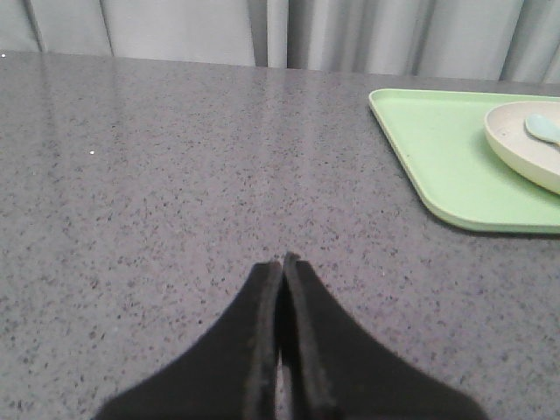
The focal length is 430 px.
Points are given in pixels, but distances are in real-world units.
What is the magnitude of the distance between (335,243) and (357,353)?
21.0 cm

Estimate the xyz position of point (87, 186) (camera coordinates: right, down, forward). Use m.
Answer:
(-0.142, -0.003, 0.316)

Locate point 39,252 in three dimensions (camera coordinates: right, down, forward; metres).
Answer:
(-0.142, 0.037, 0.255)

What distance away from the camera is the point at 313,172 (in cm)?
35.5

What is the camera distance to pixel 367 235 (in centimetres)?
28.9

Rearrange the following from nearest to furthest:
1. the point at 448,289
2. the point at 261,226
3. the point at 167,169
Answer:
the point at 448,289 < the point at 261,226 < the point at 167,169

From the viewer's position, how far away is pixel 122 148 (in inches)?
14.57

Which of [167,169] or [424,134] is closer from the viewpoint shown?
[167,169]

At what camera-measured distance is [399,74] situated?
61.2 centimetres

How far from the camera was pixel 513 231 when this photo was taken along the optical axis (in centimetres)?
29.3

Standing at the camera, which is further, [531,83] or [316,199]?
[531,83]

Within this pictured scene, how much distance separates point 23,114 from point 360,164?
1.061 feet

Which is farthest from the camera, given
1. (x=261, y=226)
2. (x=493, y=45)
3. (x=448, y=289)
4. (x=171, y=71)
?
(x=493, y=45)

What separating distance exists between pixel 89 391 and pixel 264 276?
129mm

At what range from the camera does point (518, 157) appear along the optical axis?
0.339 metres

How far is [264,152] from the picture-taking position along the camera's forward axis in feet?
1.251

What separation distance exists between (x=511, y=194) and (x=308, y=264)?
0.288 metres

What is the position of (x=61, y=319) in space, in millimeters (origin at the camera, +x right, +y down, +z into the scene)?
(-109, 64, 215)

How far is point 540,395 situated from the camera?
7.74 inches

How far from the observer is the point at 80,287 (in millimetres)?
234

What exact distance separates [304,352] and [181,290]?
17.5cm

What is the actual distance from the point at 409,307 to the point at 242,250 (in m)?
0.103

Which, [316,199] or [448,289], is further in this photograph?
[316,199]
